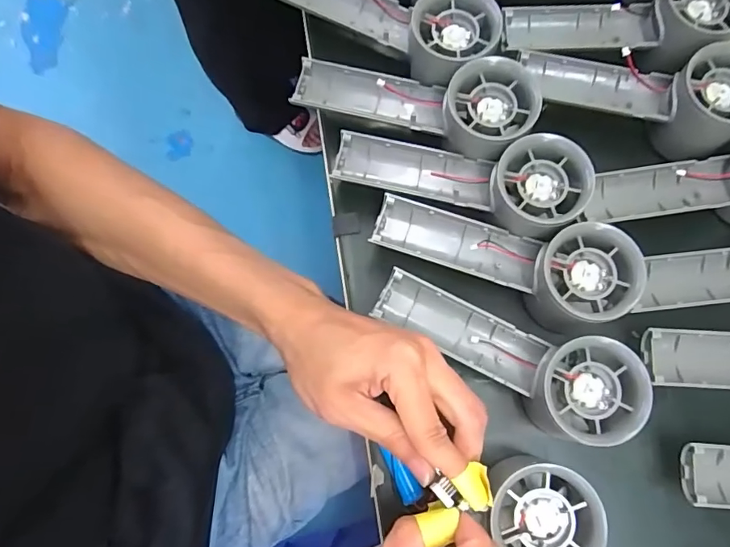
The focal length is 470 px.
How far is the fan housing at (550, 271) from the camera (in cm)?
27.9
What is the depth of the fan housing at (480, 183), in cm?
29.1
